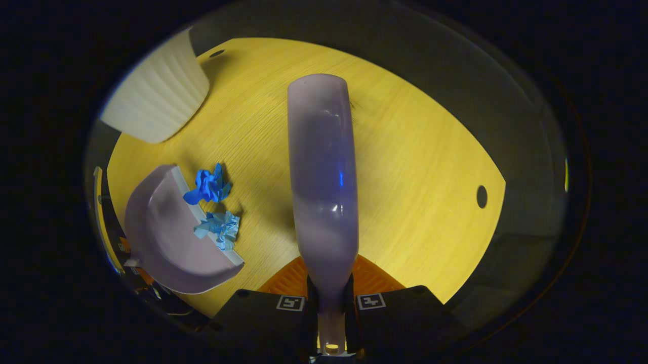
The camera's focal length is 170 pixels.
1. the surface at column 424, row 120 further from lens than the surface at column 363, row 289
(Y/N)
Y.
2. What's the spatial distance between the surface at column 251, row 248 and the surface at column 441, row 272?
341 mm.
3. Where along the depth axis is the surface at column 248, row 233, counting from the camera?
186 mm.
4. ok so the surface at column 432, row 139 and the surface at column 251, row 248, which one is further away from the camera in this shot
The surface at column 432, row 139.
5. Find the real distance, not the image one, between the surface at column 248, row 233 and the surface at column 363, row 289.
164 mm.
